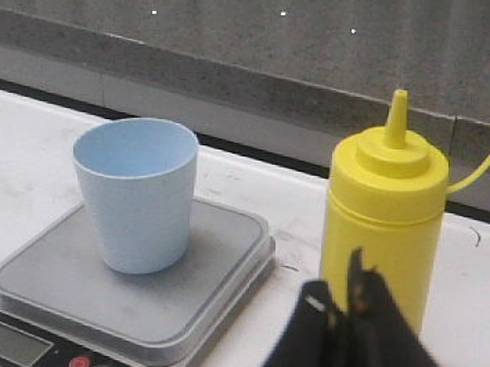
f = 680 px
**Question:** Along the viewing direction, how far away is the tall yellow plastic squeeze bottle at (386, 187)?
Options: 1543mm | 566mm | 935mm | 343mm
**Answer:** 343mm

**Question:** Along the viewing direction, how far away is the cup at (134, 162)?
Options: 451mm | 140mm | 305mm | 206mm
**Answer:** 451mm

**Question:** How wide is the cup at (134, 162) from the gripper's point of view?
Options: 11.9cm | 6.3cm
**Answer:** 6.3cm

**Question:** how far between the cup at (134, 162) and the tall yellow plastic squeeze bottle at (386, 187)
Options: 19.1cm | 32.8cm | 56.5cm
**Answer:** 19.1cm

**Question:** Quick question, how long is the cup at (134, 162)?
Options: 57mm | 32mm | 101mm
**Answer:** 101mm

